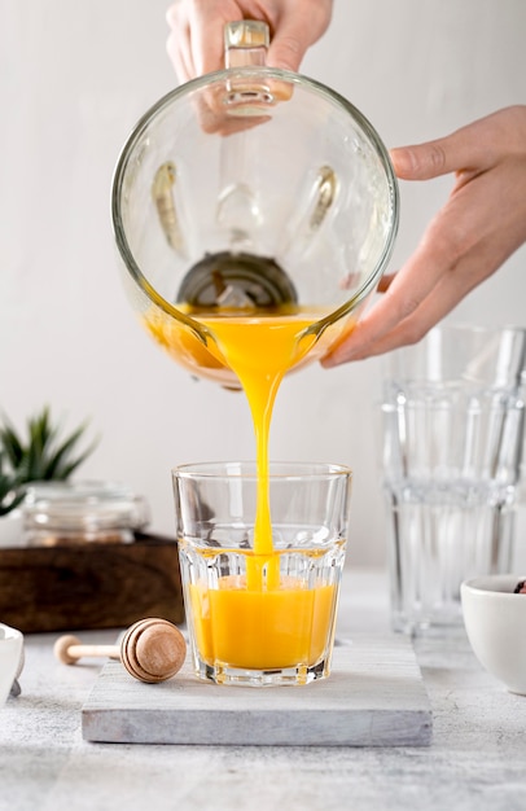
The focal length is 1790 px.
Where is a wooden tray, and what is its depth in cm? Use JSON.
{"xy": [271, 713], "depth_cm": 77.0}
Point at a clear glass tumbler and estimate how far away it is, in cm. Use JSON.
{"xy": [262, 575], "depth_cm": 83.4}
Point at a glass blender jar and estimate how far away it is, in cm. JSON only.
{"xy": [251, 207], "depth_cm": 102.9}
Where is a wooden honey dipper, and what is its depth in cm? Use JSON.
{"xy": [135, 651], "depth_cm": 81.7}
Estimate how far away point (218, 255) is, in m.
1.02
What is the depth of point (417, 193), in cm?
146.3
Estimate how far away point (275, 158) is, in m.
1.01
